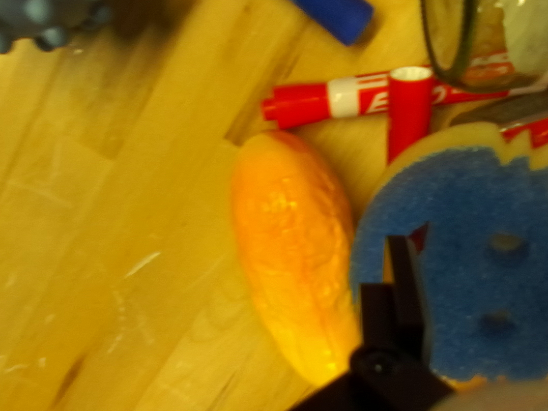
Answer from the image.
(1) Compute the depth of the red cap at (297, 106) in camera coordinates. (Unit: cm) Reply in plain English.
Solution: The red cap at (297, 106) is at a depth of 22.2 centimetres.
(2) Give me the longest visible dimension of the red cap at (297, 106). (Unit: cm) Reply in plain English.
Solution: The object referred to as the red cap at (297, 106) is roughly 2.7 centimetres long.
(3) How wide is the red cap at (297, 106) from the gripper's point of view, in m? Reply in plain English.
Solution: The real width of the red cap at (297, 106) is roughly 0.016 metres.
